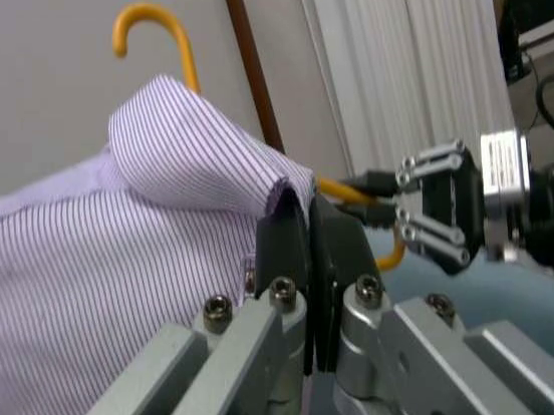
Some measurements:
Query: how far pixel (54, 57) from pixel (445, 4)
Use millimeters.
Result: 1158 millimeters
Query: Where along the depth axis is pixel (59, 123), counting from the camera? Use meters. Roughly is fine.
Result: 0.64 meters
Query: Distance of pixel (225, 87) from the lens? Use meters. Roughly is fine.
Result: 0.94 meters
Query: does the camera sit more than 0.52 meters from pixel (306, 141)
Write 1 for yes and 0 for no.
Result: 1
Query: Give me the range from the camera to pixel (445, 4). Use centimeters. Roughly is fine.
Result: 111 centimeters
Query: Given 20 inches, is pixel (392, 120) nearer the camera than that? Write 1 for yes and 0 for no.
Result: 0
